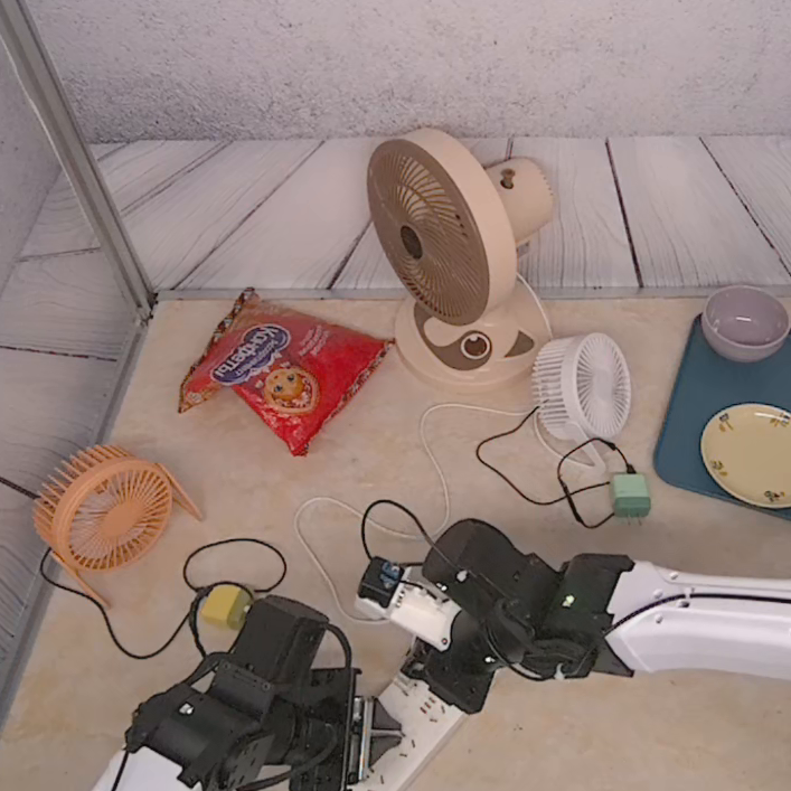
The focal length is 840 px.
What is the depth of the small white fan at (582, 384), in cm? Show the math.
Edge pixels: (549, 433), (615, 336)
Actual size ≈ 14.8 cm
Size in the image = √((615 - 549)² + (433 - 336)²) = 117 px
Distance = focal length × actual size / size in the image = 840 × 14.8 / 117 = 106.3 cm
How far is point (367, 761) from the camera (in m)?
0.72
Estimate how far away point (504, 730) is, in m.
0.84
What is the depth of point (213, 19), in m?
0.96
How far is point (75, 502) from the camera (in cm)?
85.9
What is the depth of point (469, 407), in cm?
109.9
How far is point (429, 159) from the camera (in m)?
0.92
